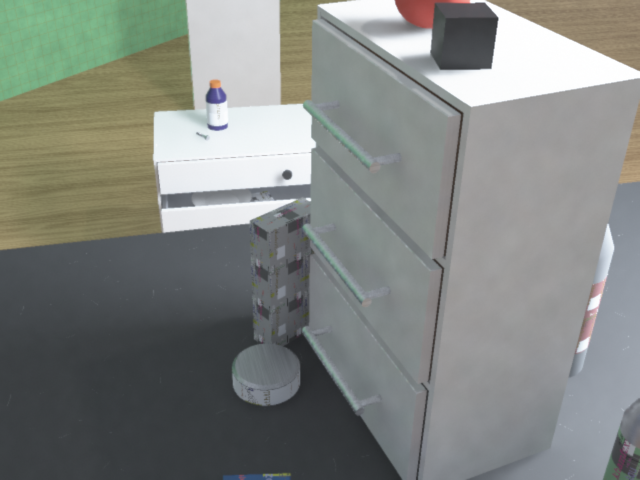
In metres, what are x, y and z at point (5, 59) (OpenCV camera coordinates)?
(-1.404, -0.806, 3.430)

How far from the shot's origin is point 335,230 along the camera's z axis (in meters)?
0.872

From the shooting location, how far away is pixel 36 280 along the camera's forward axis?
116.2 centimetres

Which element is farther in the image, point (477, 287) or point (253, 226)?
point (253, 226)

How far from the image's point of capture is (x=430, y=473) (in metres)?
0.823

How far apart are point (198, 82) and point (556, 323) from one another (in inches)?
105.52

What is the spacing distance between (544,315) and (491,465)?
8.16 inches

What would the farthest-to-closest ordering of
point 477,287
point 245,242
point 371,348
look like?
point 245,242 → point 371,348 → point 477,287

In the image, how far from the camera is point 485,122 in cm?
60.5

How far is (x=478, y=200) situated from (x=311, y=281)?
37.9cm

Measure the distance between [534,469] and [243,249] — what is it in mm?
576

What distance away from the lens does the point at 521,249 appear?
0.700m

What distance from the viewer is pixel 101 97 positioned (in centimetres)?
353.3

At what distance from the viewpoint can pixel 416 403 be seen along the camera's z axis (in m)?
0.772

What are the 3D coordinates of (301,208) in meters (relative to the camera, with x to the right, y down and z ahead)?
(-0.024, -0.040, 0.976)

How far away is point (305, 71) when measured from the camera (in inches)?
151.78

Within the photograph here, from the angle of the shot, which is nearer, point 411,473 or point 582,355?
point 411,473

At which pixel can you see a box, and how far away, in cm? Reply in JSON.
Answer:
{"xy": [280, 273], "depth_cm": 97.5}
